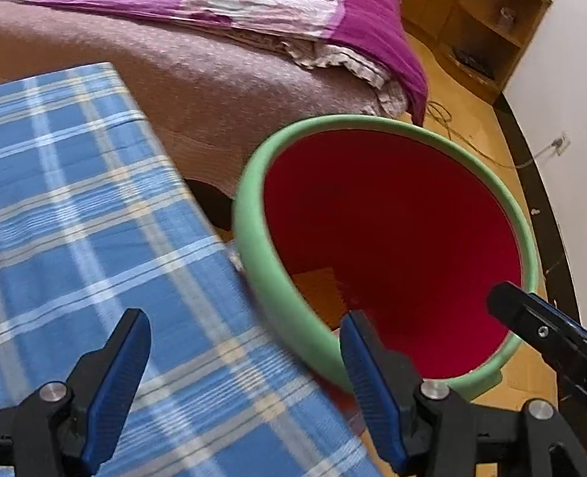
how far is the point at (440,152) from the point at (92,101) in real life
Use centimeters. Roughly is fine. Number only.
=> 33
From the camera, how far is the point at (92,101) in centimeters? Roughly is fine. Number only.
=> 30
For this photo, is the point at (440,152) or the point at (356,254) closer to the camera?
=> point at (440,152)
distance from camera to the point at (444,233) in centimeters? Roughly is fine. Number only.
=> 37
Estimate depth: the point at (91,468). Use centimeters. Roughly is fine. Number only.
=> 6
